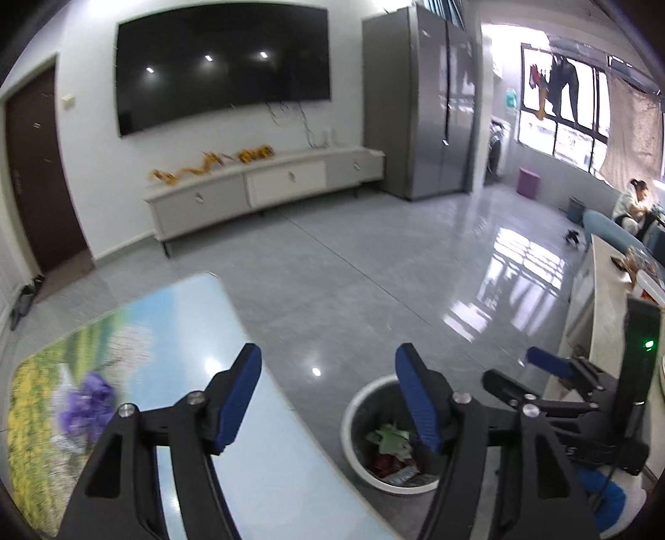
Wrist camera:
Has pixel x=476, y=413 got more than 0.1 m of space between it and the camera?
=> No
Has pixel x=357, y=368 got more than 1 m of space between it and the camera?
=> No
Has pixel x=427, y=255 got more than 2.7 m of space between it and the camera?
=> No
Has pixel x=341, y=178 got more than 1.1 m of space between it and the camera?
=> Yes
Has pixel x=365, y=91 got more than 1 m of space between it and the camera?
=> Yes
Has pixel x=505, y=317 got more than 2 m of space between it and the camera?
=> No
